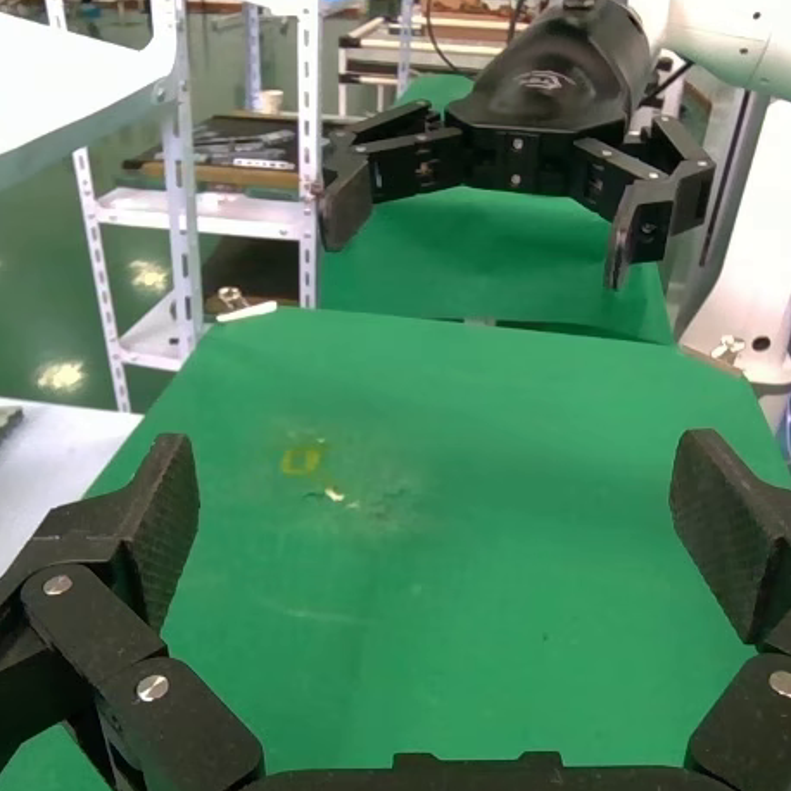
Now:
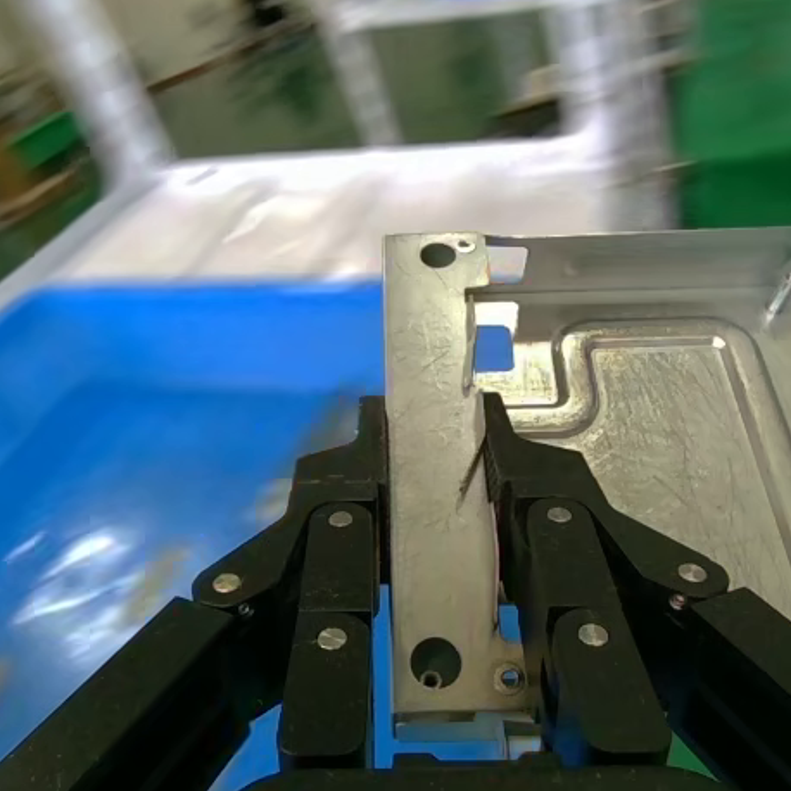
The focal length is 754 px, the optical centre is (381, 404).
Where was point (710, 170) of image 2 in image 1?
hidden
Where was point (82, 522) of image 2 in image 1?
out of view
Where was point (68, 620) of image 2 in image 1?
out of view
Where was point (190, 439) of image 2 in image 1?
out of view
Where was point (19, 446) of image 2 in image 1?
out of view
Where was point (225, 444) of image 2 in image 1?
out of view
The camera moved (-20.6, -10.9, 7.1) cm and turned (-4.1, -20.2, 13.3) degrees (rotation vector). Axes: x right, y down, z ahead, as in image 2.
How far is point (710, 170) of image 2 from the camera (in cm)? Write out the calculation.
Match in image 1: hidden, so can't triangulate
Estimated depth ≈ 112.1 cm
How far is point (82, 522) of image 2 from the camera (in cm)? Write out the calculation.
Match in image 1: out of view, so can't triangulate
Estimated depth ≈ 39.9 cm
